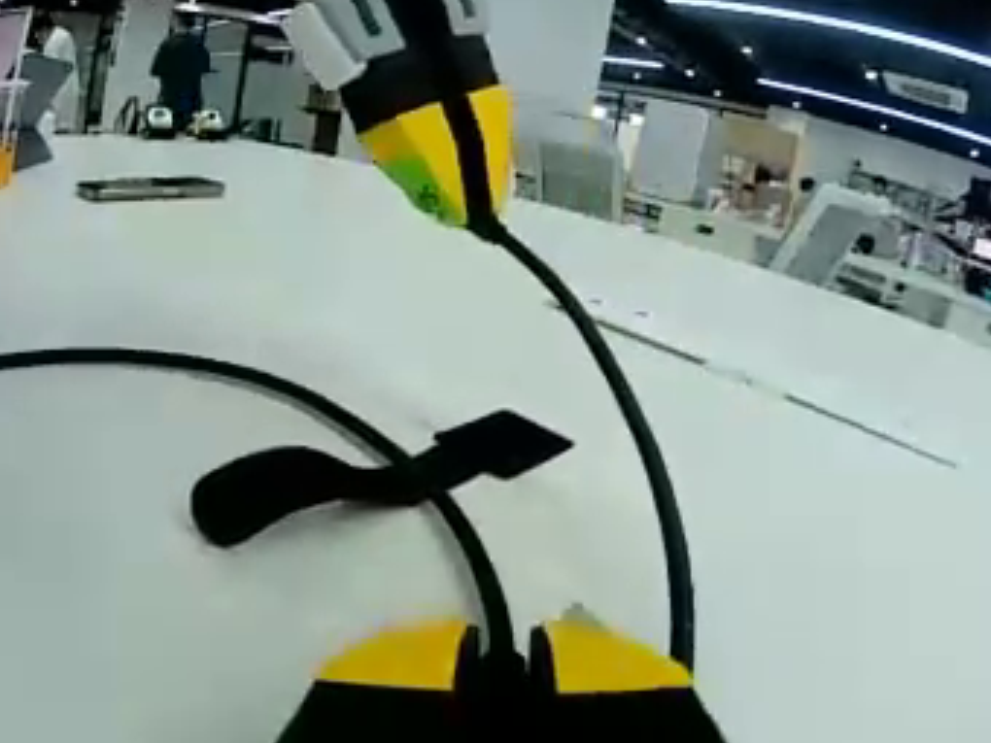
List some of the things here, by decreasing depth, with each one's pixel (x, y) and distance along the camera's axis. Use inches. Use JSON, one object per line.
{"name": "office chair", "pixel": [832, 219], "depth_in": 37.9}
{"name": "black velcro strap", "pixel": [246, 496], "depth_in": 5.5}

